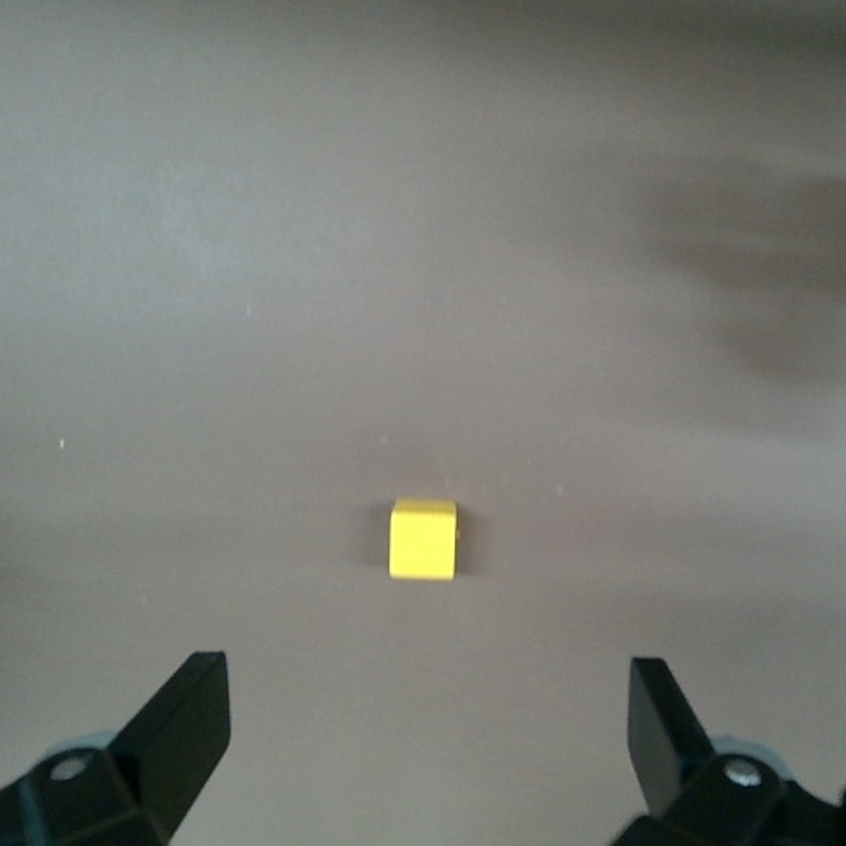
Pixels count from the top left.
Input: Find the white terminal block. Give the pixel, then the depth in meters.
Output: The camera can't see the white terminal block from here.
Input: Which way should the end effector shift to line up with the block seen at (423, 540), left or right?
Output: My answer: left.
